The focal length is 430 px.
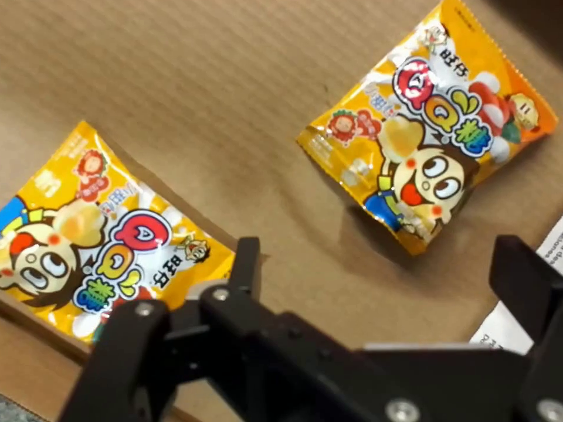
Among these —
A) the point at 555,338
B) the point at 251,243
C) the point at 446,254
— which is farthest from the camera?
the point at 446,254

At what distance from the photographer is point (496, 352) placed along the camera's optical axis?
9.4 centimetres

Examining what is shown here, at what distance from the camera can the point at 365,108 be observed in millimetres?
217

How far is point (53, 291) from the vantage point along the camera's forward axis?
0.22 m

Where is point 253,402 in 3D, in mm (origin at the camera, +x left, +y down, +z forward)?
(6, 44, 99)

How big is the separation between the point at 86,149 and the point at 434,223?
179mm

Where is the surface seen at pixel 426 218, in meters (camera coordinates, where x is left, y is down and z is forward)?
(-0.074, 0.004, 0.216)

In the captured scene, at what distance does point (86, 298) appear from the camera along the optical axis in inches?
8.56

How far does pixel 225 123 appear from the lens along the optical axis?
229 mm

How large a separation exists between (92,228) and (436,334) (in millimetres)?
194

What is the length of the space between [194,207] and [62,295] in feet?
0.25

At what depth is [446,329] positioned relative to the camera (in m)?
0.24

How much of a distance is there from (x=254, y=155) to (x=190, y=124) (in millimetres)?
37

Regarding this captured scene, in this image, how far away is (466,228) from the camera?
0.24 meters

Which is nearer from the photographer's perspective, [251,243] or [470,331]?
[251,243]

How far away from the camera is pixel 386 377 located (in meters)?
0.07

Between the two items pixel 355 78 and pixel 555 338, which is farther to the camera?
pixel 355 78

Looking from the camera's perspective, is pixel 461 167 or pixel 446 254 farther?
pixel 446 254

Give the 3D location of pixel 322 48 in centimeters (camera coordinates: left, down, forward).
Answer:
(-2.2, -8.6, 22.8)

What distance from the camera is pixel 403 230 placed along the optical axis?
0.731 ft

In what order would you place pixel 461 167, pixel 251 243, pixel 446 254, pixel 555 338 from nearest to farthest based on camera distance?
pixel 555 338 → pixel 251 243 → pixel 461 167 → pixel 446 254

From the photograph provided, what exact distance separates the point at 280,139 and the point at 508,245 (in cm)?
12.7

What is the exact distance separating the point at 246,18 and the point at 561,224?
20.6 cm
